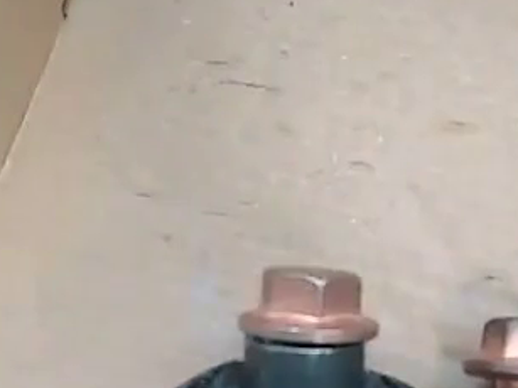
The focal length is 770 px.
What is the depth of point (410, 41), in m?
0.169
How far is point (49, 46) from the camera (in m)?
0.189
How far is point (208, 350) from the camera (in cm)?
15.8
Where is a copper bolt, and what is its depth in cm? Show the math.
Pixel: (309, 304)
Endpoints: (307, 343), (313, 268)
Span in pixels = √((313 − 307)² + (343 − 268)²) = 75 px
Real span ≈ 1.2 cm
Distance from the camera = focal length × real span ÷ span in pixels = 770 × 1.2 ÷ 75 = 12.3 cm
